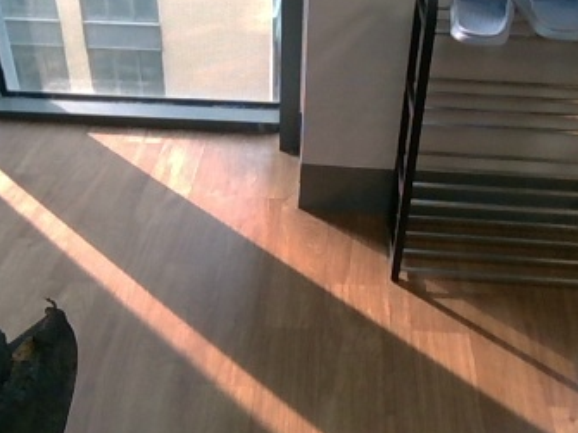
**Question:** I need to know: is the spot at (552,352) over 5.6 feet from the camera? Write 1 for yes and 0 for no.
**Answer:** 0

**Question:** Compare the depth of the spot at (313,342) and the spot at (228,249); which is closer to the camera?
**Answer:** The spot at (313,342).

**Question:** Depth-wise, which is further back, the spot at (556,288) or the spot at (0,159)?
**Answer:** The spot at (0,159).

**Question:** Give me the range from the camera to the spot at (221,214).
**Answer:** ~4.5 feet.

**Question:** From this vantage point, how far off is the spot at (102,159)?
**Answer:** ~5.1 feet.

